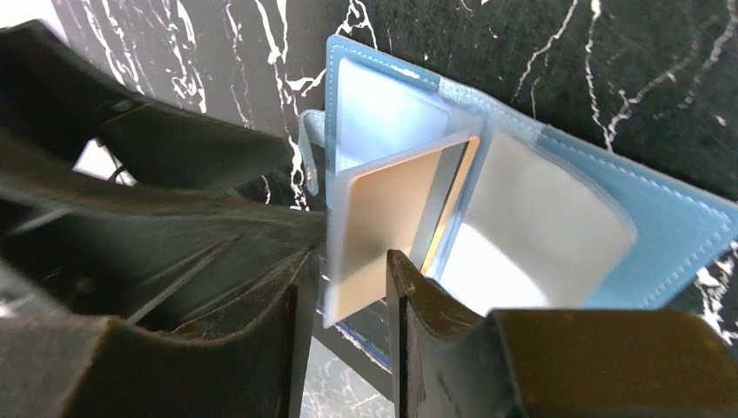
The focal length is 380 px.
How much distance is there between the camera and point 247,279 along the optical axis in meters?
0.141

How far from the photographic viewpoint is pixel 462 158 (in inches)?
5.64

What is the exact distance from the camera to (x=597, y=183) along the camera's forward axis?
0.124 meters

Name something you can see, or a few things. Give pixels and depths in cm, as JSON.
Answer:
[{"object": "tan credit card", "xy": [384, 219], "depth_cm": 13.5}]

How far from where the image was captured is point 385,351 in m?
0.292

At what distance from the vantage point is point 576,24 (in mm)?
108

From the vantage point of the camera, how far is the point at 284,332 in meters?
0.093

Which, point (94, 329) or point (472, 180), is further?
point (472, 180)

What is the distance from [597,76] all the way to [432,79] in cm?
5.7

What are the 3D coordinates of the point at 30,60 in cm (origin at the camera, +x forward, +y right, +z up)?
(14.7, -13.4, 6.0)

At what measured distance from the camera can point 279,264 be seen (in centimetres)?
14.4

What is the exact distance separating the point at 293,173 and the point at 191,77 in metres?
0.113

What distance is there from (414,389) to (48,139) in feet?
0.527

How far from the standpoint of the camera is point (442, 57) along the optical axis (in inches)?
5.52

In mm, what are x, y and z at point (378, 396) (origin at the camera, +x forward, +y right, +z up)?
(340, 8, -166)

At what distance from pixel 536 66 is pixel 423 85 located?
0.144 feet

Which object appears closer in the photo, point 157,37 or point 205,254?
point 205,254

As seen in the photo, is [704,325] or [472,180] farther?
[472,180]
